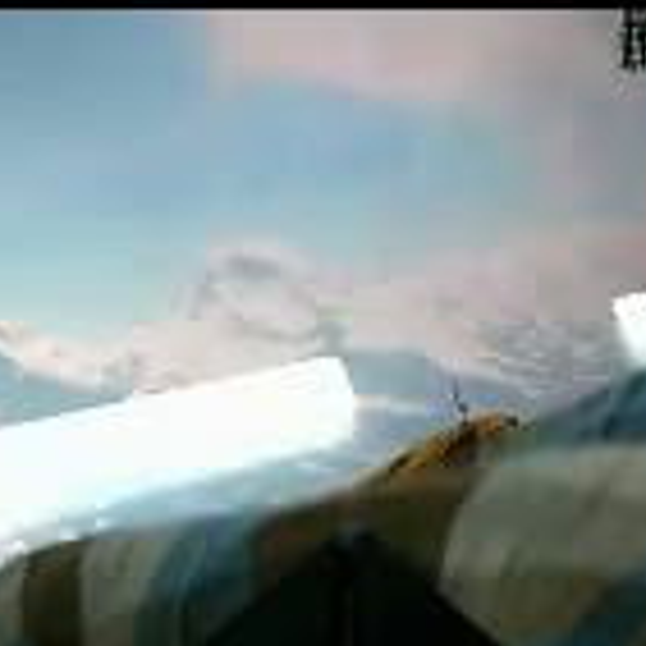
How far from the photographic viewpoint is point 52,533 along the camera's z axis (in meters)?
0.595

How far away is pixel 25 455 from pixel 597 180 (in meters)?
0.487

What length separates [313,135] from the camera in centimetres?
78.3

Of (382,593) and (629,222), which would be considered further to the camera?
(629,222)

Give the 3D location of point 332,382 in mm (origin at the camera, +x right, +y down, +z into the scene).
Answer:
(6, 38, 698)

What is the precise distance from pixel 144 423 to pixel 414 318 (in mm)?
204

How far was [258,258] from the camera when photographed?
0.723 meters

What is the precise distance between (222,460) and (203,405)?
0.036m

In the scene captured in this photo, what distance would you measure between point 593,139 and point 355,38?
0.670 feet

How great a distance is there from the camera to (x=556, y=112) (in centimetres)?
87.4

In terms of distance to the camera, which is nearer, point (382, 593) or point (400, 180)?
point (382, 593)

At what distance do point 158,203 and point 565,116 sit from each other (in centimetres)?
34.7

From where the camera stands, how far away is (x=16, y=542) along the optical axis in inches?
23.13

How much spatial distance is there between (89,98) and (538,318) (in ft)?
1.115

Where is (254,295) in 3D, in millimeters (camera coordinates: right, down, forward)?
(-44, -17, 709)

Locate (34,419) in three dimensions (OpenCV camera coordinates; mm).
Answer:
(-164, 55, 624)

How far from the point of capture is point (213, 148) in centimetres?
74.8

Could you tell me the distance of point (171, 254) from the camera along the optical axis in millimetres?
702

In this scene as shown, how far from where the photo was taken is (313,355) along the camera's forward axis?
2.314ft

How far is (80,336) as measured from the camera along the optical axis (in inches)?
25.81
